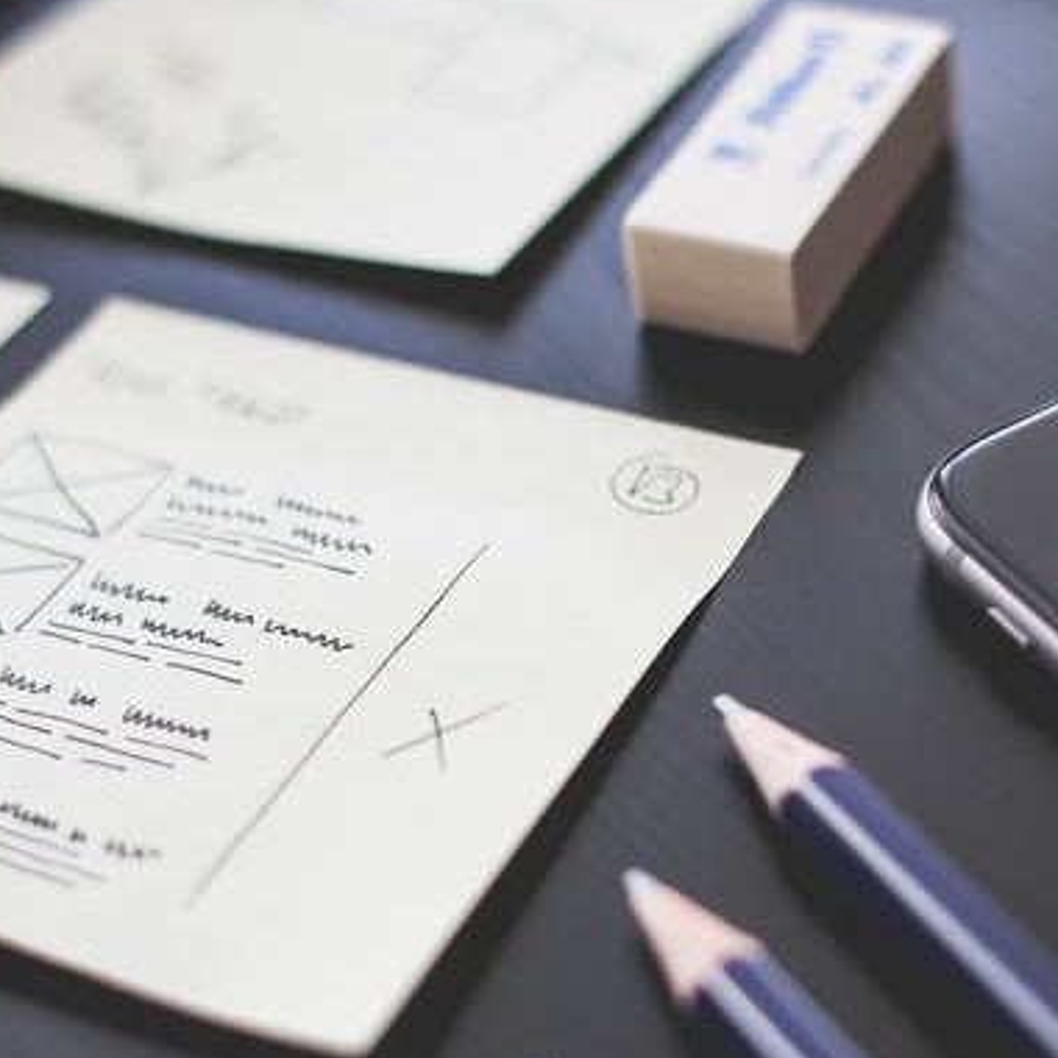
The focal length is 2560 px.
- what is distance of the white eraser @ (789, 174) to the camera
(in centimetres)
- Roughly 24.0 cm.
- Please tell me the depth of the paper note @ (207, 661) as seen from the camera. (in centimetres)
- Around 21.7 cm.
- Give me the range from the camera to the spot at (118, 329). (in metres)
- It's 0.256 m away.
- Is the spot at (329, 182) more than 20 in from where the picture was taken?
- no
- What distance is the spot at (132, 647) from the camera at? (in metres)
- 0.219 m.
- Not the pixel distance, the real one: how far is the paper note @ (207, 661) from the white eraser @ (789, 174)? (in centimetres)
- roughly 7.2 cm
